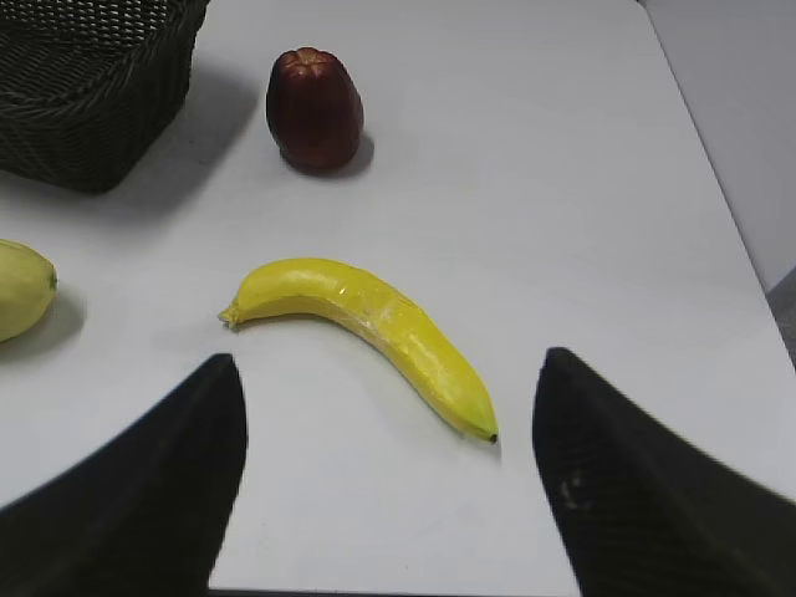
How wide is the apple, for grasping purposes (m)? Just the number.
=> 0.069
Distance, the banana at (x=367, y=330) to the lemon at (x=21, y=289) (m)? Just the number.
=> 0.191
